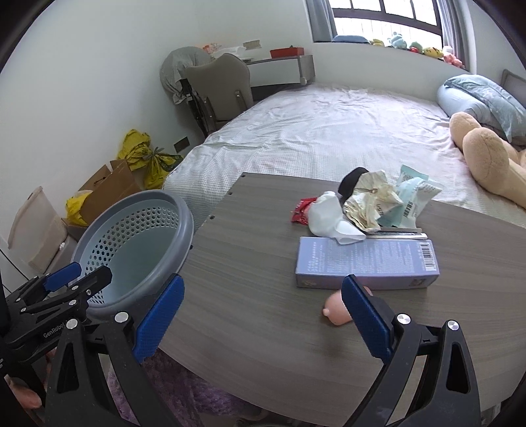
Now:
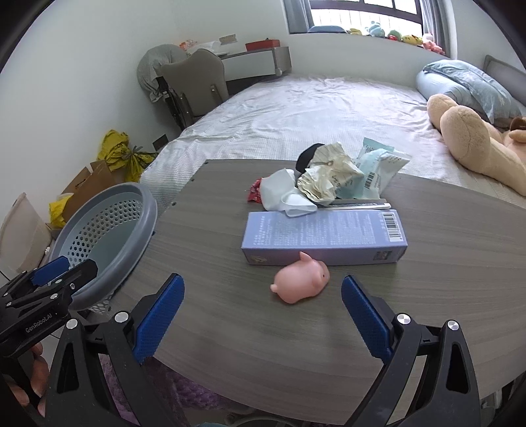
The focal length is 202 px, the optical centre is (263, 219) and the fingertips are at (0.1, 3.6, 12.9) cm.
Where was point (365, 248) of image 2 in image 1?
[405, 276]
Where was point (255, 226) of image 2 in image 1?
[308, 252]
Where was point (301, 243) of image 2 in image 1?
[352, 271]
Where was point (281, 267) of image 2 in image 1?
[329, 291]
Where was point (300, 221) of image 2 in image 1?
[350, 249]
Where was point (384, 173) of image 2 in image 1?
[420, 202]
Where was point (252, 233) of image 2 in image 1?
[306, 258]
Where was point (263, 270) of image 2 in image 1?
[310, 292]
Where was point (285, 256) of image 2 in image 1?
[335, 281]
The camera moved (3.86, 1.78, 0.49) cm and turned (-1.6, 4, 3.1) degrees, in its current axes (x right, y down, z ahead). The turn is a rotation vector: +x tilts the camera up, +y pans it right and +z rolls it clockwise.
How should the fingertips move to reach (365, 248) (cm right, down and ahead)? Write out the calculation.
In image 1: (405, 276)
Lens distortion: too large to triangulate
Estimated depth: about 15.4 cm
Right of the camera: about 8.7 cm
Down from the camera: about 2.4 cm
Offset = (right, down, depth) - fingertips = (8.7, 2.4, 15.4) - (0.1, 3.6, 12.9) = (8.6, -1.2, 2.5) cm
Would the fingertips close on that exact spot? no
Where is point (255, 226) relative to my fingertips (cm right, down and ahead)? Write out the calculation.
In image 1: (308, 252)
Lens distortion: small
Without the rotation = (308, 252) rotated by (1.6, -4, -3.1) degrees = (295, 244)
Parallax in x = 295 - 255 = 40 px
Pixels from centre = 295 - 263 = 32 px
Depth = (focal length * move right - pixels from centre * move ahead) / parallax = (202 * 3.86 - 32 * 0.49) / 40 = (779.72 - 15.68) / 40 = 764.04 / 40 = 19.1 cm
Right of the camera = (x - centre x) * depth / focal length = (255 - 263) * 19.1 / 202 = -0.8 cm
Down from the camera = (y - centre y) * depth / focal length = (226 - 219) * 19.1 / 202 = 0.7 cm
Offset = (right, down, depth) - fingertips = (-0.8, 0.7, 19.1) - (0.1, 3.6, 12.9) = (-0.9, -2.9, 6.2) cm
Would the fingertips close on that exact spot? no
